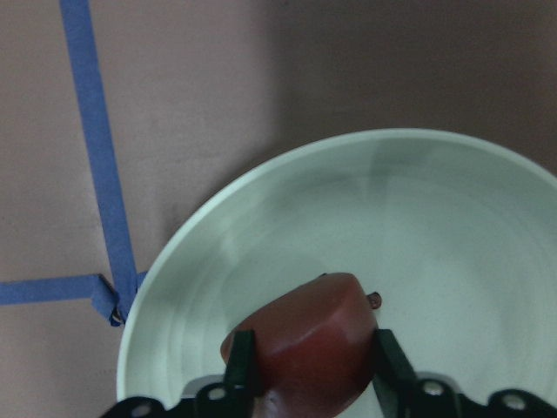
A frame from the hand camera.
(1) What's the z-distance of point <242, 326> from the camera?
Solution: In this image, the depth of point <242, 326> is roughly 15.1 cm.
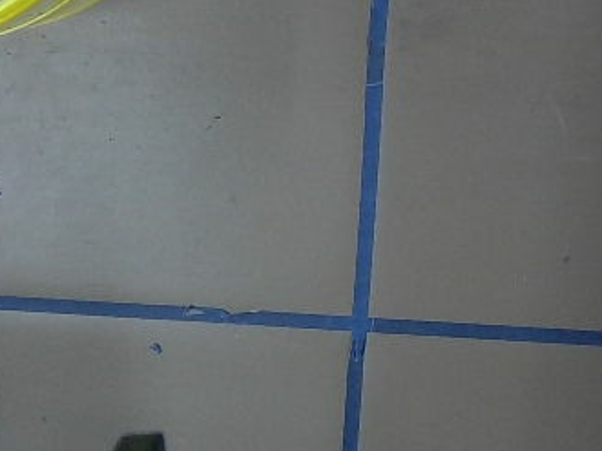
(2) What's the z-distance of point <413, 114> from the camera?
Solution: In this image, the depth of point <413, 114> is roughly 49.7 cm.
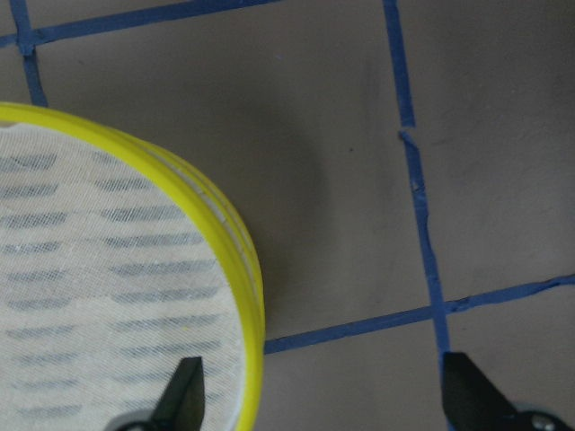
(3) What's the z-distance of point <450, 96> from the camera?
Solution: In this image, the depth of point <450, 96> is roughly 29.2 cm.
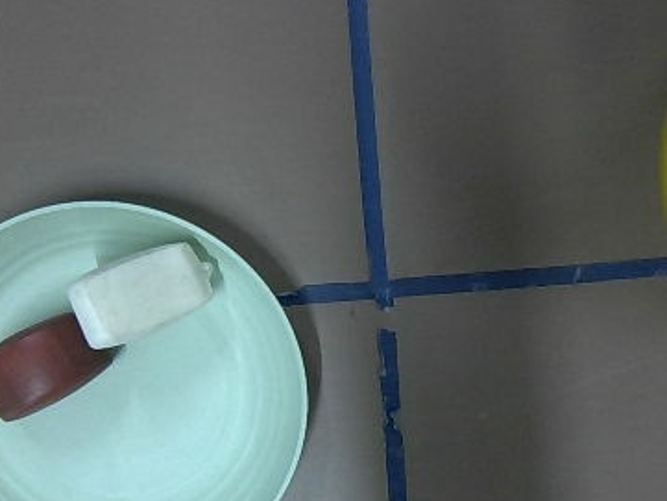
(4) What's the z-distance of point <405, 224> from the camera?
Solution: In this image, the depth of point <405, 224> is roughly 45.6 cm.
